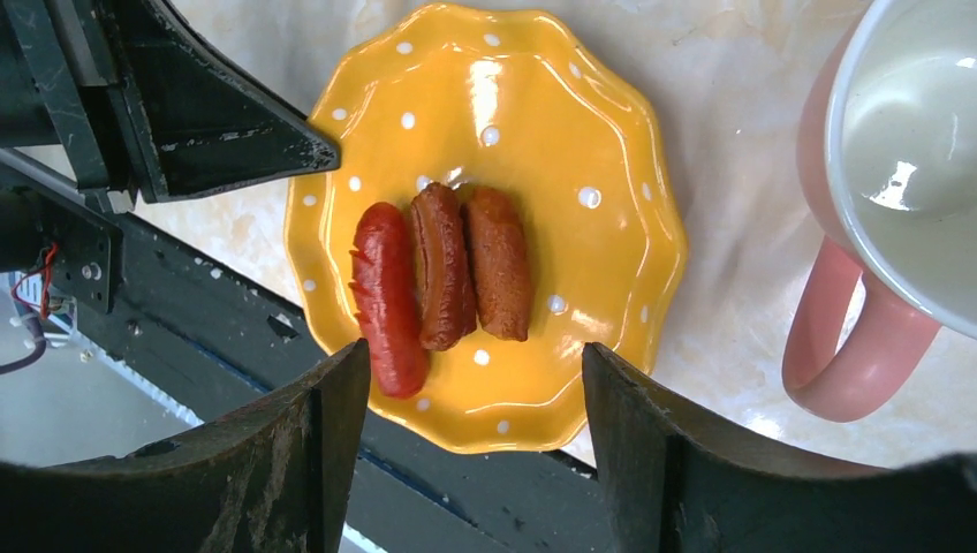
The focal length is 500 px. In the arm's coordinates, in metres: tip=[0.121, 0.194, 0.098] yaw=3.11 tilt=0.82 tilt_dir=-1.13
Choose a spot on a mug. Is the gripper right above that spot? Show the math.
Mug: at (886, 138)
Where the gripper would land: (553, 302)
Error right in the picture ≈ 0.113 m
Error up in the picture ≈ 0.066 m
Picture right, in the arm's axes = (cos(yaw), sin(yaw)) = (cos(3.11), sin(3.11)) = (-1.000, 0.032)
Picture up, in the arm's axes = (-sin(yaw), cos(yaw)) = (-0.032, -1.000)
Move = error right × picture right + error up × picture up = 0.113 × (-1.000, 0.032) + 0.066 × (-0.032, -1.000) = (-0.115, -0.062) m
Target = tip + move = (0.121, 0.194) + (-0.115, -0.062) = (0.006, 0.132) m
Length of the move = √((-0.115)² + (-0.062)²) = 0.131 m
Lined up (within 0.02 m)? 0.131 ≥ 0.02, so no
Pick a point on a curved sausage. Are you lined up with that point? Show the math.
Curved sausage: at (381, 285)
Where the gripper would land: (553, 302)
Error right in the picture ≈ -0.072 m
Error up in the picture ≈ 0.006 m
Picture right, in the arm's axes = (cos(yaw), sin(yaw)) = (cos(3.11), sin(3.11)) = (-1.000, 0.032)
Picture up, in the arm's axes = (-sin(yaw), cos(yaw)) = (-0.032, -1.000)
Move = error right × picture right + error up × picture up = -0.072 × (-1.000, 0.032) + 0.006 × (-0.032, -1.000) = (0.072, -0.008) m
Target = tip + move = (0.121, 0.194) + (0.072, -0.008) = (0.193, 0.186) m
Length of the move = √(0.072² + (-0.008)²) = 0.072 m
Lined up (within 0.02 m)? 0.072 ≥ 0.02, so no
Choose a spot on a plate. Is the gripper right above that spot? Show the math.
Plate: at (472, 98)
Where the gripper would land: (553, 302)
Error right in the picture ≈ -0.038 m
Error up in the picture ≈ 0.087 m
Picture right, in the arm's axes = (cos(yaw), sin(yaw)) = (cos(3.11), sin(3.11)) = (-1.000, 0.032)
Picture up, in the arm's axes = (-sin(yaw), cos(yaw)) = (-0.032, -1.000)
Move = error right × picture right + error up × picture up = -0.038 × (-1.000, 0.032) + 0.087 × (-0.032, -1.000) = (0.035, -0.088) m
Target = tip + move = (0.121, 0.194) + (0.035, -0.088) = (0.156, 0.106) m
Length of the move = √(0.035² + (-0.088)²) = 0.095 m
Lined up (within 0.02 m)? 0.095 ≥ 0.02, so no
